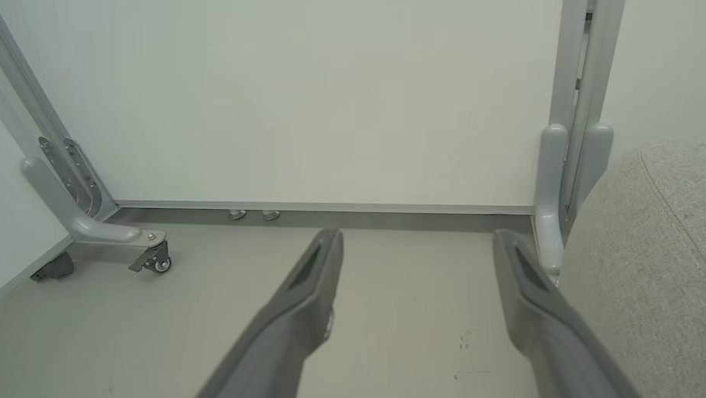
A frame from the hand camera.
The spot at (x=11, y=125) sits 0.736 meters from the camera.
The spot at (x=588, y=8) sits 0.473 meters from the camera.
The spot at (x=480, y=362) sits 0.508 meters from the camera.
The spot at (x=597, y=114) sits 0.534 meters from the camera.
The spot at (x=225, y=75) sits 0.683 meters from the camera.
